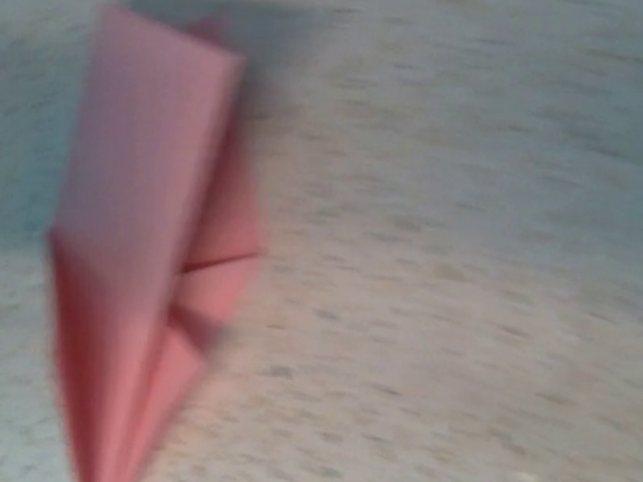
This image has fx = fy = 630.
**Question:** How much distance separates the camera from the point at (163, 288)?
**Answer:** about 21.7cm

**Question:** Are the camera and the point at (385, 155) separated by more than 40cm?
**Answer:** nope

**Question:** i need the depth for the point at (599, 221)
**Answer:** about 18.2cm

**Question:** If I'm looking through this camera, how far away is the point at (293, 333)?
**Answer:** about 21.8cm

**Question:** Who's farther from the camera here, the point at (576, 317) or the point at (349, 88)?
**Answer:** the point at (349, 88)

